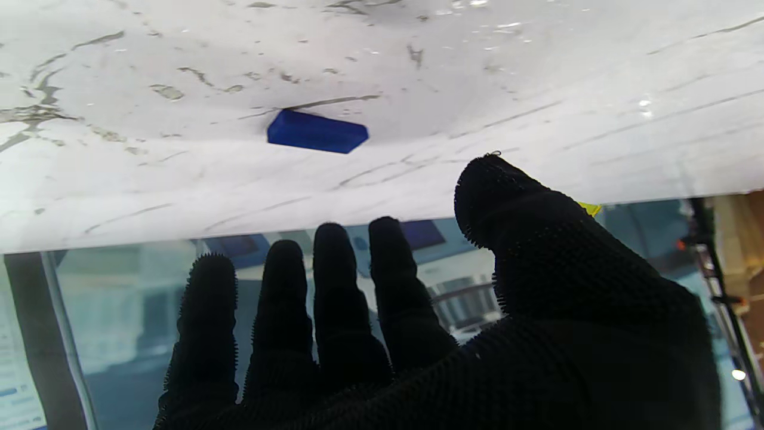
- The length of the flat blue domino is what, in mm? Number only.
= 44
